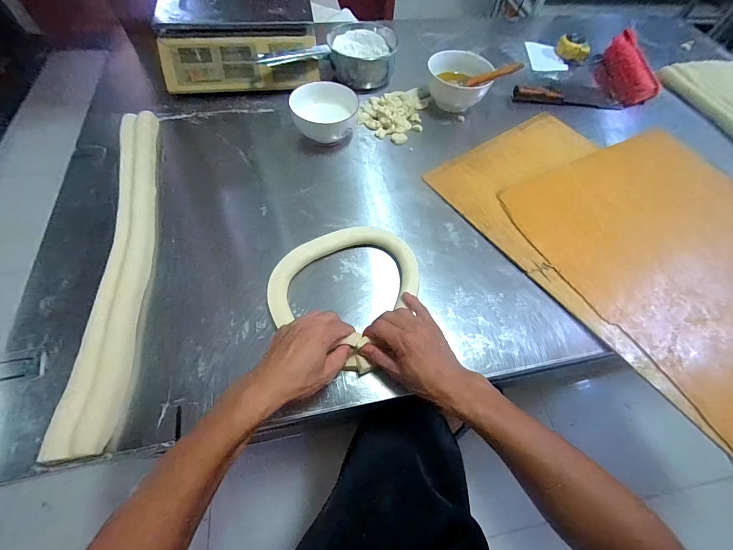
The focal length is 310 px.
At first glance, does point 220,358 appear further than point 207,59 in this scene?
No

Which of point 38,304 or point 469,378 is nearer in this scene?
point 469,378

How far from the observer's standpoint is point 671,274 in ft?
1.782

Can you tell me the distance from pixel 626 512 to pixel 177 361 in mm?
538

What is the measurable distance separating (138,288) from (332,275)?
293 mm

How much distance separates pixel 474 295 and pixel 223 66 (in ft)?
2.412

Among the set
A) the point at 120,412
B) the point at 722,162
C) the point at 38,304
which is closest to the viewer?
the point at 120,412

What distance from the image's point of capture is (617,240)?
0.551m

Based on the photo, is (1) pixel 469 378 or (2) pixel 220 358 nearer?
(1) pixel 469 378

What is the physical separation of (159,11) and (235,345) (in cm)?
77.6

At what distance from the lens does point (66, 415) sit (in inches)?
14.81

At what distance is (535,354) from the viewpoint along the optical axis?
1.523ft

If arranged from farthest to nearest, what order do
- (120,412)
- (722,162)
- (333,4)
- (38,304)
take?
(333,4) > (722,162) > (38,304) > (120,412)

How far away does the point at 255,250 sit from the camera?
0.530 metres

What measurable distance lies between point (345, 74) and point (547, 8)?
223.2 centimetres

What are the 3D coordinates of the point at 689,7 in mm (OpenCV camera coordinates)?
(1677, -1388, 1612)

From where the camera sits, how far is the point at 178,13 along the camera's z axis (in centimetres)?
68.9

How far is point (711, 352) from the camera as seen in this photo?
0.485 metres

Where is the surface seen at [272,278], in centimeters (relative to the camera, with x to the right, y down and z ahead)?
(-14.3, 0.5, 47.5)

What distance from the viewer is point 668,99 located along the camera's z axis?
91.7 centimetres

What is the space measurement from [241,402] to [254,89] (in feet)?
2.319

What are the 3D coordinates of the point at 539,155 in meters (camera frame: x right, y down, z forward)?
(0.375, -0.258, 0.673)

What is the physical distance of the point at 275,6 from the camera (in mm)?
727
